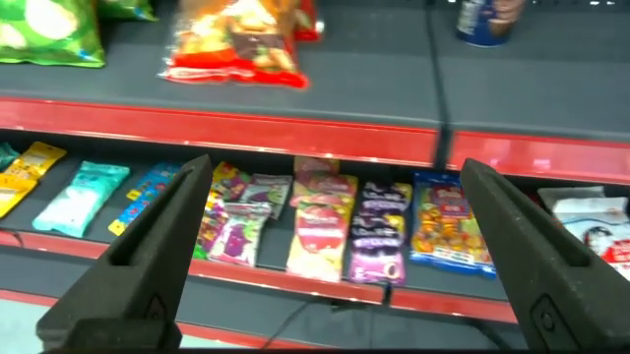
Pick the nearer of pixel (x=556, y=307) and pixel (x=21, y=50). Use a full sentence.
Comparing pixel (x=556, y=307) with pixel (x=21, y=50), the nearer to the camera is pixel (x=556, y=307).
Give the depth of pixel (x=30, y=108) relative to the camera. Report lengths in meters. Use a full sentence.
The distance from the camera to pixel (x=30, y=108) is 0.404 metres.
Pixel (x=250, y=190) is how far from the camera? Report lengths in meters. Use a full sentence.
Seen from the camera, pixel (x=250, y=190) lies at a depth of 0.776 metres.
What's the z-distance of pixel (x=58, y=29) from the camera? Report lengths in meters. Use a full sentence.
Looking through the camera, pixel (x=58, y=29) is about 0.406 metres away.
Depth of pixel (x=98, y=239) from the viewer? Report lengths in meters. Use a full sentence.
In this image, the depth of pixel (x=98, y=239) is roughly 0.711 metres.
